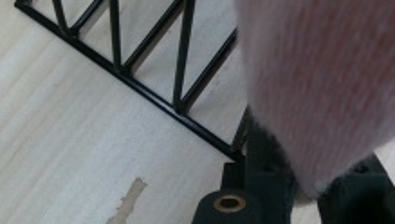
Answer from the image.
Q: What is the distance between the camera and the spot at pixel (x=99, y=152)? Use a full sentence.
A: From the lens, the spot at pixel (x=99, y=152) is about 7 inches away.
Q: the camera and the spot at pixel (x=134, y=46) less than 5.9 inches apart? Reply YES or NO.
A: NO
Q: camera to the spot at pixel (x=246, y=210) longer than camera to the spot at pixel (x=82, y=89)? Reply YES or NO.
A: NO
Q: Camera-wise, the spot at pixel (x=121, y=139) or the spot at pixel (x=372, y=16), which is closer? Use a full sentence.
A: Of the spot at pixel (x=372, y=16) and the spot at pixel (x=121, y=139), the one nearer the lens is the spot at pixel (x=372, y=16).
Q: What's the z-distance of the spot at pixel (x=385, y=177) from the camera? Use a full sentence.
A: Measured from the camera, the spot at pixel (x=385, y=177) is 3 inches away.
